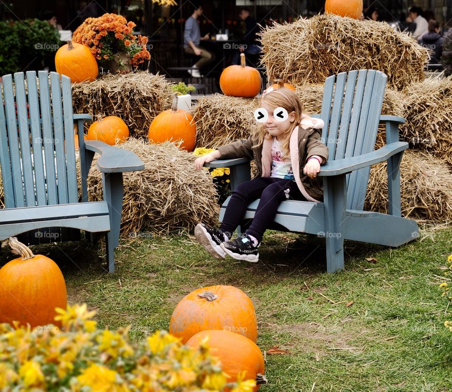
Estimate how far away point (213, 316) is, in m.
2.256
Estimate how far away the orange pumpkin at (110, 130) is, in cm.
490.6
